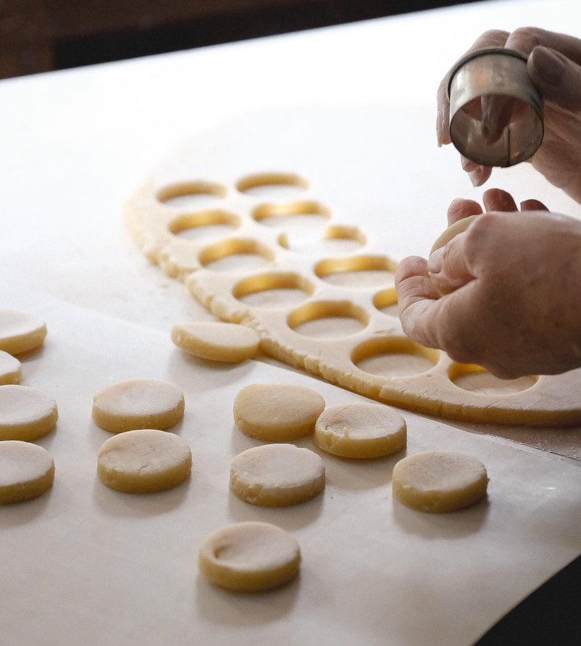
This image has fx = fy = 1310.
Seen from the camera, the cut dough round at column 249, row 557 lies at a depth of 61.8 centimeters.
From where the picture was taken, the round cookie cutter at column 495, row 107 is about 68.2 centimeters away.
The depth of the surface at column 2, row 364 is 77.3 centimeters.
